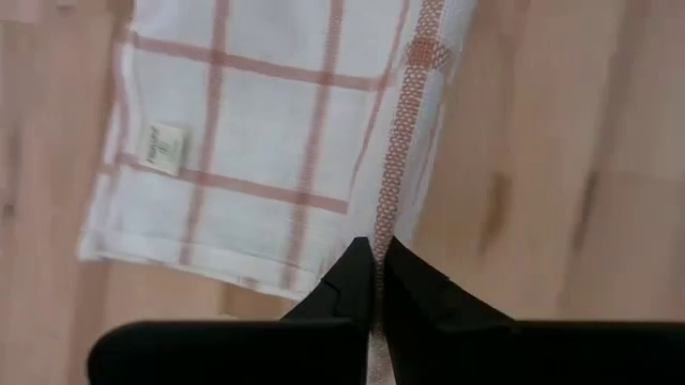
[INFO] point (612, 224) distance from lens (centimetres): 18
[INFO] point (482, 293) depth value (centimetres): 19
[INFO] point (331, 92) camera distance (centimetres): 19
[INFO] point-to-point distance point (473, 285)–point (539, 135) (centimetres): 9
